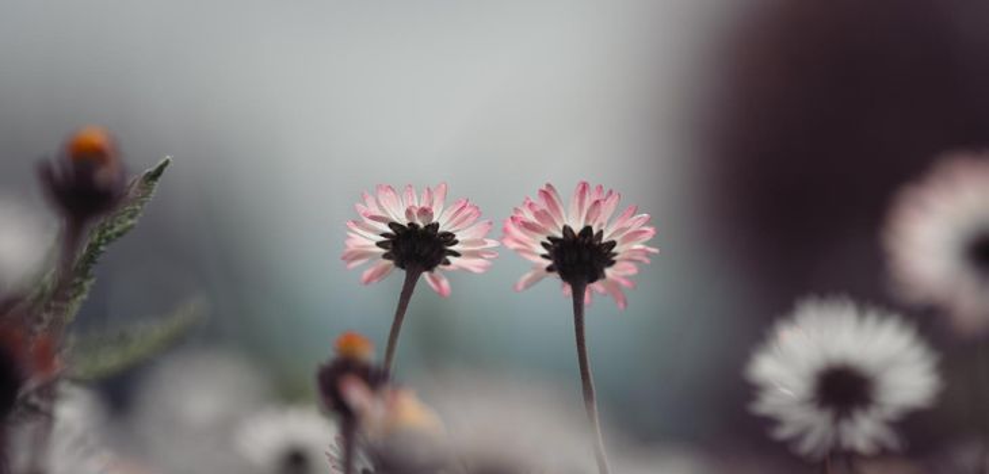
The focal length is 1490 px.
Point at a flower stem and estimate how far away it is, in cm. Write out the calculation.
Pixel: (400, 316)
Edge pixels: (386, 375), (413, 268)
Size in pixels = √((413 - 386)² + (375 - 268)²) = 110 px
True size ≈ 1.4 cm
Distance from the camera = focal length · true size / size in pixels = 1490 · 1.4 / 110 = 19.0 cm
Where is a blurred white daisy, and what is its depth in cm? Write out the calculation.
Pixel: (840, 377)
Edge pixels: (752, 382), (935, 369)
Size in pixels = √((935 - 752)² + (382 - 369)²) = 183 px
True size ≈ 2.8 cm
Distance from the camera = focal length · true size / size in pixels = 1490 · 2.8 / 183 = 22.8 cm
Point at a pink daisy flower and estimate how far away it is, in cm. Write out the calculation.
Pixel: (416, 243)
Edge pixels: (347, 263), (491, 221)
Size in pixels = √((491 - 347)² + (263 - 221)²) = 150 px
True size ≈ 2.0 cm
Distance from the camera = focal length · true size / size in pixels = 1490 · 2.0 / 150 = 19.9 cm
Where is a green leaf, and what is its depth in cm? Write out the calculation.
Pixel: (96, 251)
Edge pixels: (39, 325), (167, 157)
Size in pixels = √((167 - 39)² + (325 - 157)²) = 211 px
True size ≈ 2.5 cm
Distance from the camera = focal length · true size / size in pixels = 1490 · 2.5 / 211 = 17.7 cm
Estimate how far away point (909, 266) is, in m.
0.30
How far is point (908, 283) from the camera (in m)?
0.29
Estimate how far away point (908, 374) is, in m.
0.23
